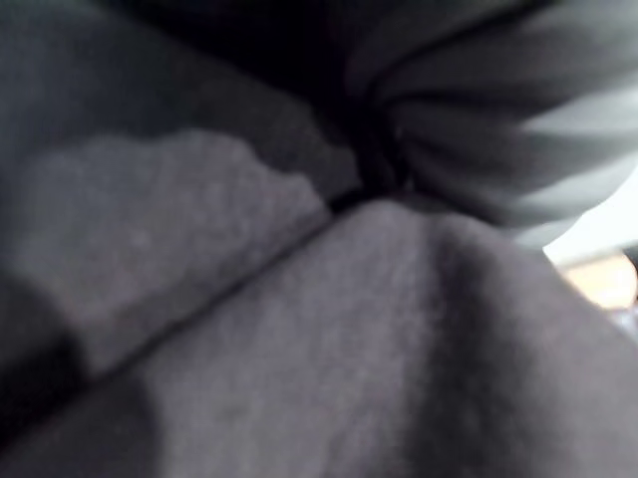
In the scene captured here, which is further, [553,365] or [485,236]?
[485,236]

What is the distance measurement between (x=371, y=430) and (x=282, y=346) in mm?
24

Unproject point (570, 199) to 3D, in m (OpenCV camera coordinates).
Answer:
(0.056, -0.011, 0.070)

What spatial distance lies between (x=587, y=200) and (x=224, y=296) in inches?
3.34

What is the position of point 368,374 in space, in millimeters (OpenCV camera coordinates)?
(9, 27, 63)

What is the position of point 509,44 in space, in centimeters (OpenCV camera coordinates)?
(2.9, -3.3, 4.9)

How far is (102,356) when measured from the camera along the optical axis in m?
0.07

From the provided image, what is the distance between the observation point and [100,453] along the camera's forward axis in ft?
0.14

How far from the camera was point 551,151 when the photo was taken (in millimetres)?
61

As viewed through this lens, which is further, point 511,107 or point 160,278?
point 160,278

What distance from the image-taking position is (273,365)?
6.3 cm

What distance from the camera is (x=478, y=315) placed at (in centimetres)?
5.4

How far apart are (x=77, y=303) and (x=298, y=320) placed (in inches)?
2.18

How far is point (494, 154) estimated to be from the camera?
0.211 feet

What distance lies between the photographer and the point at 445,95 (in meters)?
0.06

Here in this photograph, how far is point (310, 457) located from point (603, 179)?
8.2 centimetres

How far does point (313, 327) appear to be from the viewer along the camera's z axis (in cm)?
6.9

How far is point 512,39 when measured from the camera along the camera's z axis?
48mm

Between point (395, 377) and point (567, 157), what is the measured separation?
5.7 cm

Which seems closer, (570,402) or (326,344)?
(570,402)

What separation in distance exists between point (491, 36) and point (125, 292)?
0.10 m
